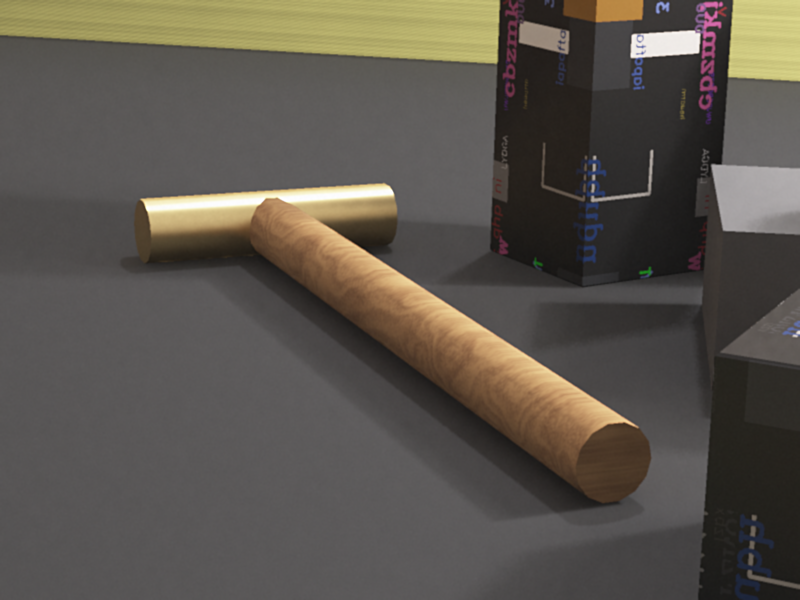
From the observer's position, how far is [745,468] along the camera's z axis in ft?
1.508

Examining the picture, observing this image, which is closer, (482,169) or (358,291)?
(358,291)

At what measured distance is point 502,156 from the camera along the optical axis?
85.3 centimetres

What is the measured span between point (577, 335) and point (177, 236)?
0.181 meters

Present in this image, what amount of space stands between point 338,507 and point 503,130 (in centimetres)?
31.1

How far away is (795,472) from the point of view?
0.454m

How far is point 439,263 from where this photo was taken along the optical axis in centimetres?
84.7

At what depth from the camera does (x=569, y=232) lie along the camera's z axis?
817mm

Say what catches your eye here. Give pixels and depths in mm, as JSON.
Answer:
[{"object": "hammer", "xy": [404, 318], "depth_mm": 692}]

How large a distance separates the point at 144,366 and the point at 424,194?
0.305 m

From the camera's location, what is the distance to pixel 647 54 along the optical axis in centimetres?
80.2

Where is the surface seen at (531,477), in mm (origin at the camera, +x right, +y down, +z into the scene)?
(40, 54, 602)

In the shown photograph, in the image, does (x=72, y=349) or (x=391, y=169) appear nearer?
(x=72, y=349)

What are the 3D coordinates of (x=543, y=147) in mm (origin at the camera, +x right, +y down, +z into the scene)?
(60, -63, 826)

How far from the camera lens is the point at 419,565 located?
0.535 m

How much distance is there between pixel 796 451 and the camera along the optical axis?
453mm

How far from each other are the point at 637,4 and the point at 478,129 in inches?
13.99

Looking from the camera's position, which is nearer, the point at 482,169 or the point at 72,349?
the point at 72,349
